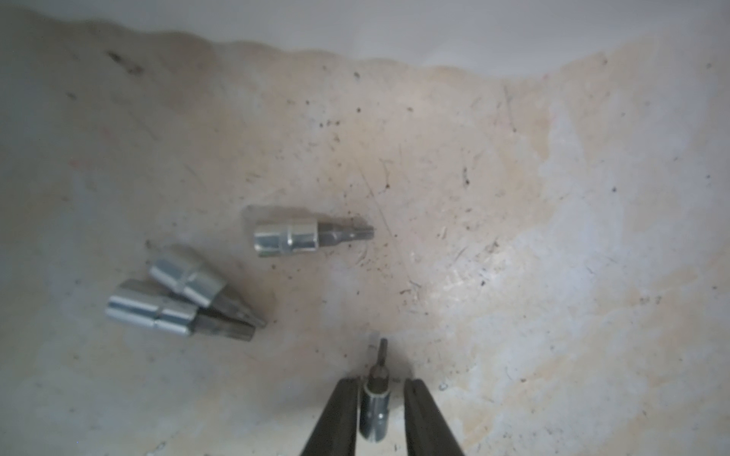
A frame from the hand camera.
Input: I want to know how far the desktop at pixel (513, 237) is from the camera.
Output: Around 8.3 cm.
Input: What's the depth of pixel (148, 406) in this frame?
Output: Around 8.7 cm.
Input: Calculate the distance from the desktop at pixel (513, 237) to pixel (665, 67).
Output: Around 6.1 cm.
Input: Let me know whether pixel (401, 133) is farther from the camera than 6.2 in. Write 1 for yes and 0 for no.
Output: 0
